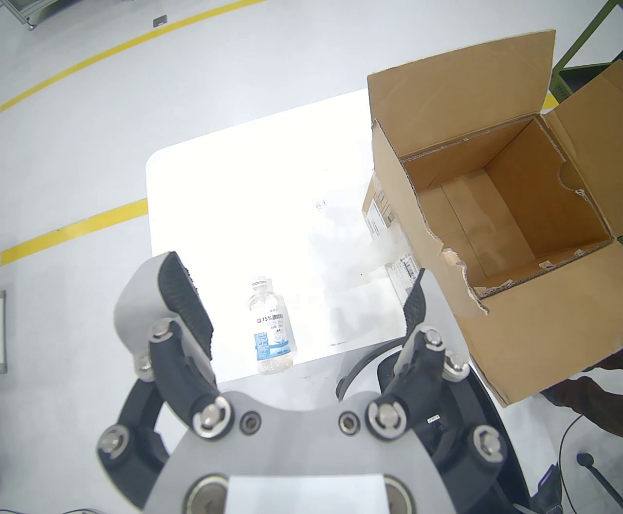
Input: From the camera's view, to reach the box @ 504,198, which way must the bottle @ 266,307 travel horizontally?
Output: right
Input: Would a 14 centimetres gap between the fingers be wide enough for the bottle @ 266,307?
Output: yep
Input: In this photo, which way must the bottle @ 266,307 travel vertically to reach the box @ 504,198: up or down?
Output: up
